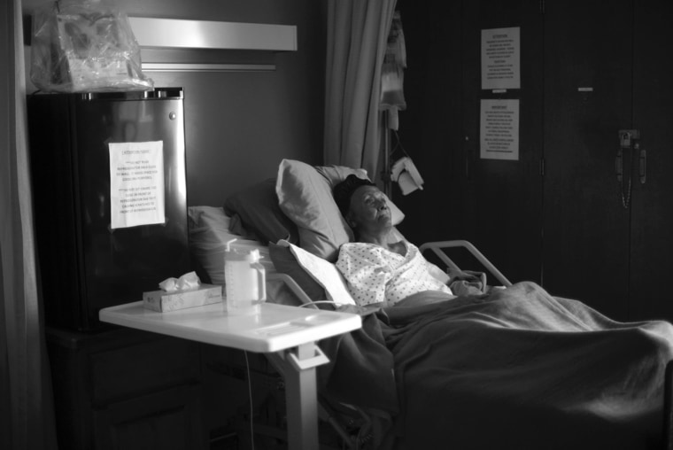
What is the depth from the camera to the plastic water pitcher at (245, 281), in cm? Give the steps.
Opposite edges: (238, 239), (237, 313)
Actual size across the view ≈ 20.6 cm
Size in the image = sqrt((238 - 237)^2 + (313 - 239)^2) = 74 px
Focal length ≈ 870 px
Depth = focal length * actual size / size in the image = 870 * 20.6 / 74 = 242.2 cm
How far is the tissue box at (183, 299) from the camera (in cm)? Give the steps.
Opposite edges: (143, 303), (223, 293)
Actual size across the view ≈ 23.4 cm
Size in the image = sqrt((223 - 143)^2 + (303 - 293)^2) = 81 px
Depth = focal length * actual size / size in the image = 870 * 23.4 / 81 = 251.3 cm
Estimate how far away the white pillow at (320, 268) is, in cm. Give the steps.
Opposite edges: (283, 239), (347, 305)
Actual size across the view ≈ 31.8 cm
Size in the image = sqrt((347 - 283)^2 + (305 - 239)^2) = 92 px
Depth = focal length * actual size / size in the image = 870 * 31.8 / 92 = 300.7 cm
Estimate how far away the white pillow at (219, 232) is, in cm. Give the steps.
Opposite edges: (192, 247), (267, 247)
Actual size across the view ≈ 27.1 cm
Size in the image = 267 - 192 = 75 px
Depth = focal length * actual size / size in the image = 870 * 27.1 / 75 = 314.4 cm
